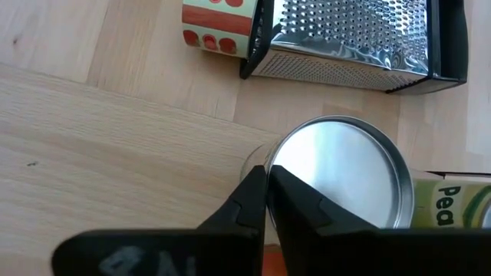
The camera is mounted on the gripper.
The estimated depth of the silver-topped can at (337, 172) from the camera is 11.3 centimetres.
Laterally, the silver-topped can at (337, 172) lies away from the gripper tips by 3.1 centimetres right.
